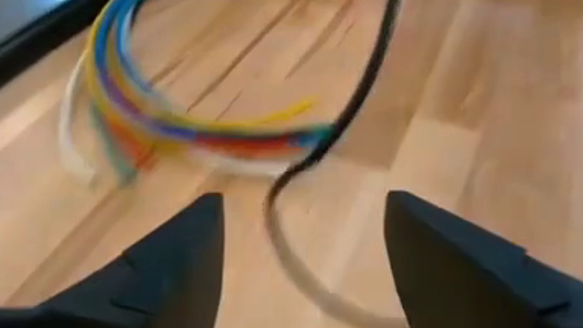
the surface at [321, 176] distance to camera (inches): 10.7
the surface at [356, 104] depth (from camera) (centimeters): 31.0
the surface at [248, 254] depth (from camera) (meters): 0.236
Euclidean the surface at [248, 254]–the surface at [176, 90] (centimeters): 14.5
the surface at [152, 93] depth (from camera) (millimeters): 324
